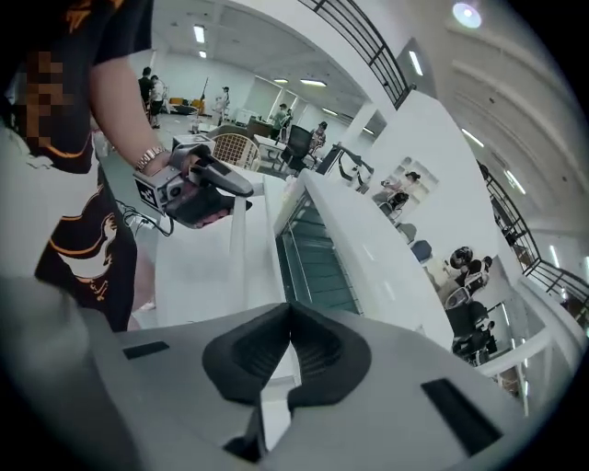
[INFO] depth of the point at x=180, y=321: 0.192 m
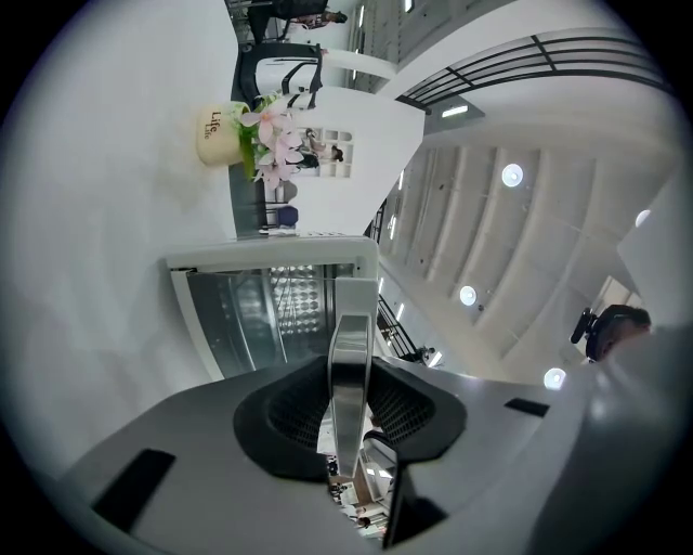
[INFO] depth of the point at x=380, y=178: 3.349 m
